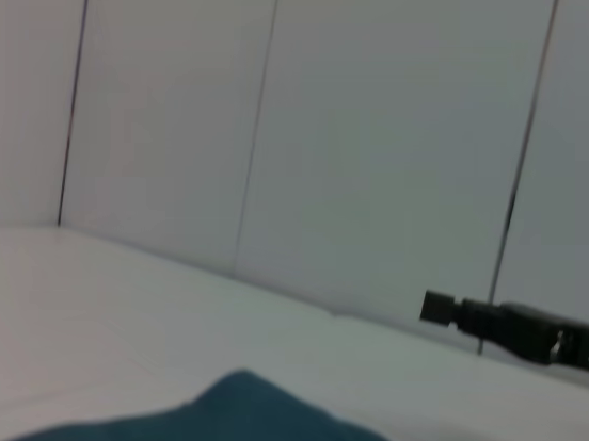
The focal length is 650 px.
Length of the straight line joining point (571, 380) and point (34, 9) in centimeters?
94.5
Compare the depth of point (120, 49) and point (250, 353); which is closer to the camera?
point (250, 353)
I want to know how far point (463, 70) is from point (250, 353). Give it in centimeters.
42.3
Guess how far point (34, 9) is from the lens. Give it in centimeters.
105.2
Distance from camera: which is greater, point (146, 219) or point (571, 380)?
point (146, 219)
Which of the two, point (463, 70) or point (61, 21), is further from the camera?
point (61, 21)
